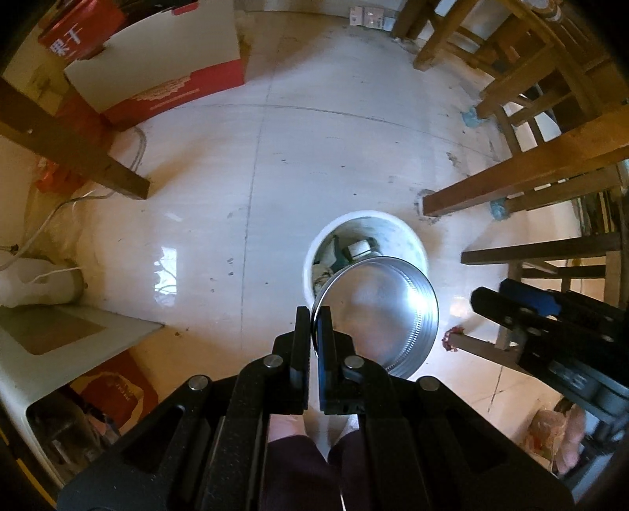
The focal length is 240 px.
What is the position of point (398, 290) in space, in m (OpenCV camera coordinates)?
(0.054, 0.025, 0.150)

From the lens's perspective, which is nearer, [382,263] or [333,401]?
[333,401]

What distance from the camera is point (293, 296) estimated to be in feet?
1.534

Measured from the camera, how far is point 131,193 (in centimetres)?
38.5

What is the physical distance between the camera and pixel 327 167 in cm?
49.4

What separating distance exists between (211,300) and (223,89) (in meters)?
0.502

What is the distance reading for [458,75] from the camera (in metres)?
0.590

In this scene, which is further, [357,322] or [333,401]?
[357,322]

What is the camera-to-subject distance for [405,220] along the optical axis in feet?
1.678

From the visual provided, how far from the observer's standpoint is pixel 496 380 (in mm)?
543

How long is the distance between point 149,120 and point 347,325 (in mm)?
658

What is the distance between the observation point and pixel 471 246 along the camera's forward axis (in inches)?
21.22

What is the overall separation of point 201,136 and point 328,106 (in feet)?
1.003

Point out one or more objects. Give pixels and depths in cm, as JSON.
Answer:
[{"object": "glossy floor tiles", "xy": [205, 188], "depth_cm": 45.6}]

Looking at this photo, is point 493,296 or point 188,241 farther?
point 188,241

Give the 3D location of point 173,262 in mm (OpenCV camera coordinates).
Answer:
(-291, 20, 439)

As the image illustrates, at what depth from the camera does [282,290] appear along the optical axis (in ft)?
1.529

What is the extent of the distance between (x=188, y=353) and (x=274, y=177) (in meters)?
0.416
